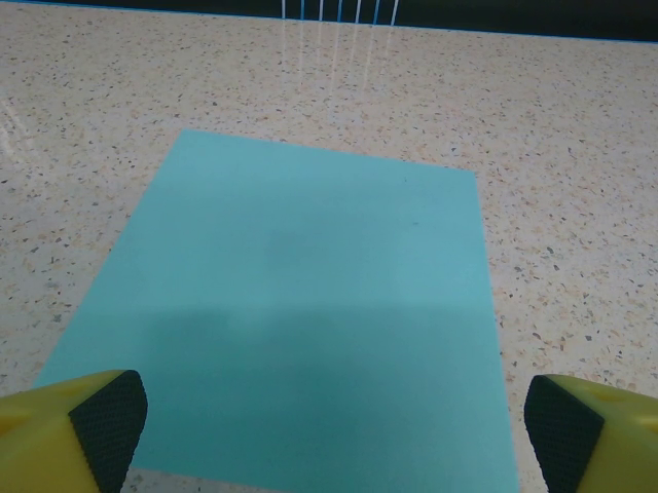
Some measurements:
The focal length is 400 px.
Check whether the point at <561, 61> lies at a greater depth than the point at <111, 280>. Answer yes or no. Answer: Yes
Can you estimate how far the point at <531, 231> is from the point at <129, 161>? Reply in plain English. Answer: It's about 0.239 meters.
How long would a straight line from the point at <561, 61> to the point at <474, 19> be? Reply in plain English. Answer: Straight line: 0.104 meters.
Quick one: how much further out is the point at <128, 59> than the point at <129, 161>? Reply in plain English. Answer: Approximately 0.071 meters.
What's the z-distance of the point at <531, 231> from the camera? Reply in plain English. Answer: Somewhere near 0.228 meters.
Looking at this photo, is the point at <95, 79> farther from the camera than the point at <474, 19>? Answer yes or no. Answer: No
